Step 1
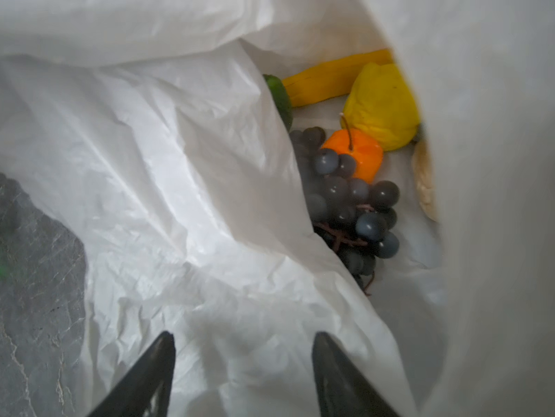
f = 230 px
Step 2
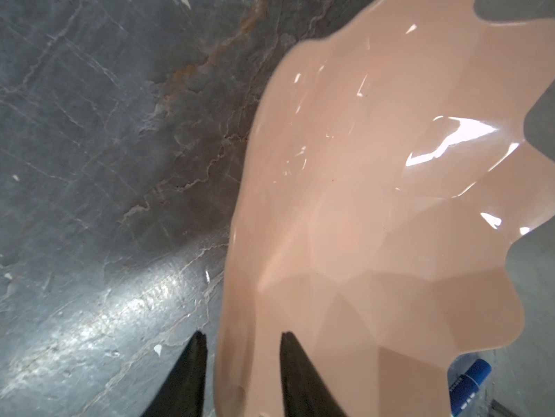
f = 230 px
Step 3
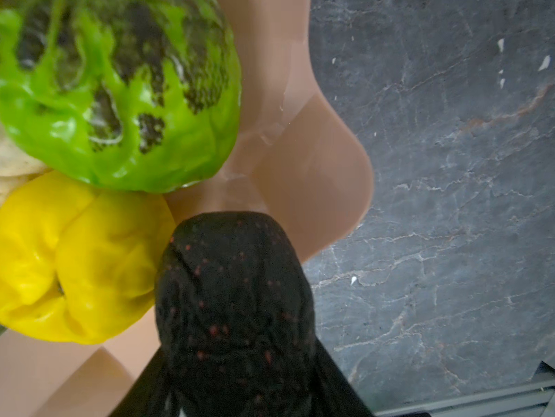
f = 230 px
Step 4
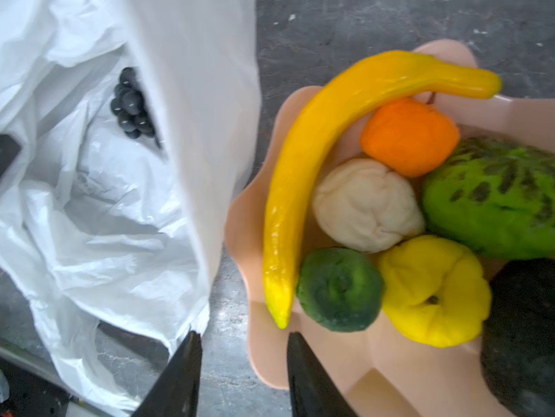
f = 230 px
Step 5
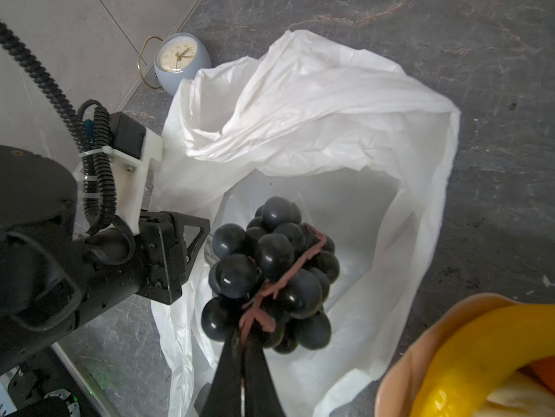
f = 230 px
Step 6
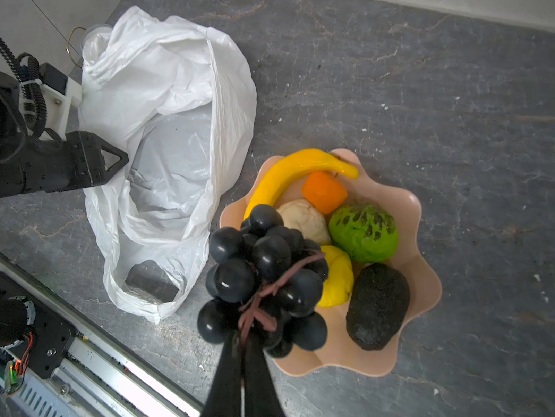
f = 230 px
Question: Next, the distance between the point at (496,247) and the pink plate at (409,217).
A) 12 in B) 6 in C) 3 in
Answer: B)

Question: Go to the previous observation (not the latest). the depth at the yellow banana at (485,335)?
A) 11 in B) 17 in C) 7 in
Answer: C)

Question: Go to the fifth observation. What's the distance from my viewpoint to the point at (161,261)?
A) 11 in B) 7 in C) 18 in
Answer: B)

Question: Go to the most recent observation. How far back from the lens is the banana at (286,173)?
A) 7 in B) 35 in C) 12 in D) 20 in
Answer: C)

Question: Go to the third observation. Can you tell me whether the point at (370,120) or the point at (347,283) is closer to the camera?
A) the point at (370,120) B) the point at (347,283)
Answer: A)

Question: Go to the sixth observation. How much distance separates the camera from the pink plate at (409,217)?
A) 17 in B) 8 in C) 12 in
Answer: C)

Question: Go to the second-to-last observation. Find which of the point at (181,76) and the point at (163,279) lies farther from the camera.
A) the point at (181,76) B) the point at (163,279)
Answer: A)

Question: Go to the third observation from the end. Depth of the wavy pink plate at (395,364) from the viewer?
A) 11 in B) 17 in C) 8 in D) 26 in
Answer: C)

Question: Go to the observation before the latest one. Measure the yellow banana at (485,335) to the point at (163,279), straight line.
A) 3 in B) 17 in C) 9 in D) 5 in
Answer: C)

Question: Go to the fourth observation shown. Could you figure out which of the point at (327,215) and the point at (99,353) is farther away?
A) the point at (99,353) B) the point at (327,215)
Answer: A)

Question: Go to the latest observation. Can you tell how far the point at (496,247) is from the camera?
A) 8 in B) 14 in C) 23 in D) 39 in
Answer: B)

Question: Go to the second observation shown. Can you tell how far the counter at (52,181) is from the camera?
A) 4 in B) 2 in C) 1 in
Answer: A)

